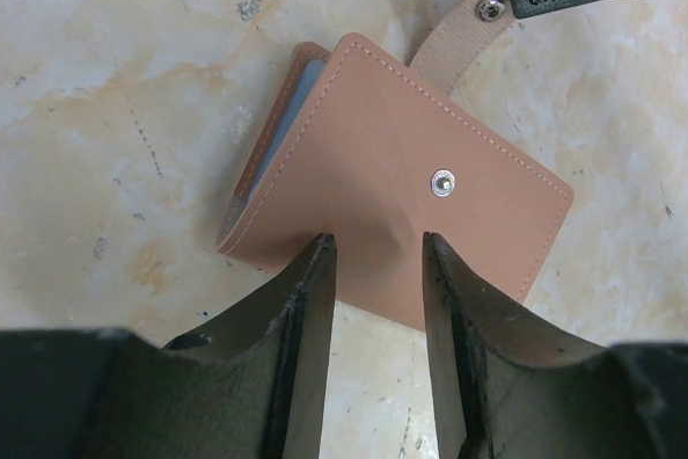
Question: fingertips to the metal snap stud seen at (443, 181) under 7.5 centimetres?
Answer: Yes.

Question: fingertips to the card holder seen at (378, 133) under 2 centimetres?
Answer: No.

